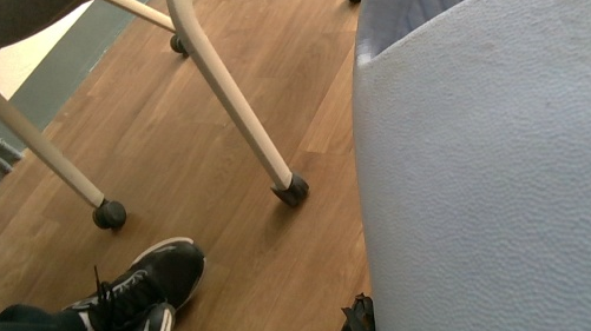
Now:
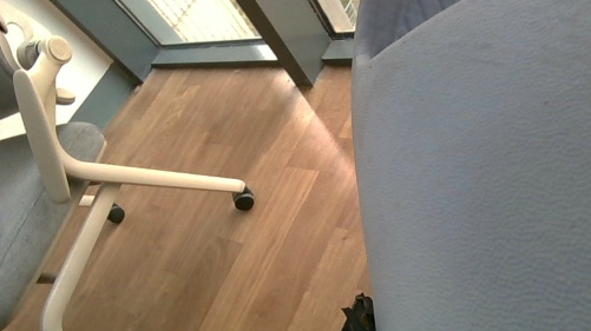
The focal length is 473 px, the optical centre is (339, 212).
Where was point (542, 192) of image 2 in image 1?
moved
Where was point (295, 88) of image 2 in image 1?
hidden
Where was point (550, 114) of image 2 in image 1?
moved
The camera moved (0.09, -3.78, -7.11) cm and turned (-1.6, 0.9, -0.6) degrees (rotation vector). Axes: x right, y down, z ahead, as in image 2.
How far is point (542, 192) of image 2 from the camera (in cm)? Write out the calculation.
Match in image 1: it moved, so can't triangulate
Depth by eye ~ 6.4 cm
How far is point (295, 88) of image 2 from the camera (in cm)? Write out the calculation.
Match in image 1: hidden, so can't triangulate
Depth by eye ~ 130.0 cm
